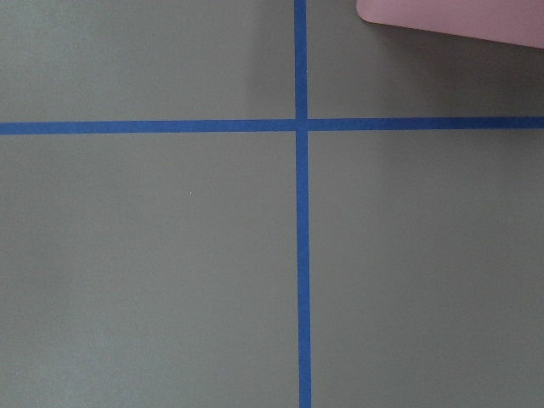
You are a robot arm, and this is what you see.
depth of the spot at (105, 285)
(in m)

~0.325 m

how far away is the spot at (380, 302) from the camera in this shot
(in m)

~0.326 m

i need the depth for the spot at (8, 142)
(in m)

~0.322 m

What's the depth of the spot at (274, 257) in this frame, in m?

~0.325 m

